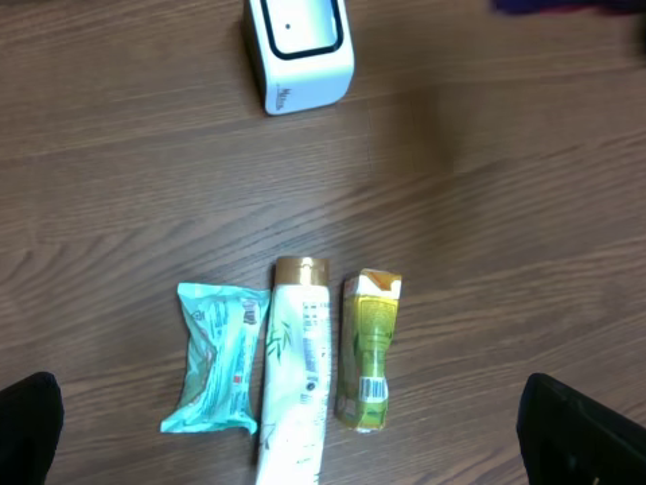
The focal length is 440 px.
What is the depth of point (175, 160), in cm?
43.3
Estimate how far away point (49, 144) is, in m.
0.42
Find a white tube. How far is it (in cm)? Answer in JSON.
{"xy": [298, 364], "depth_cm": 37.0}
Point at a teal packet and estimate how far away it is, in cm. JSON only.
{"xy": [222, 309], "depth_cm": 38.4}
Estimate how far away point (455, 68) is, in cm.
50.3
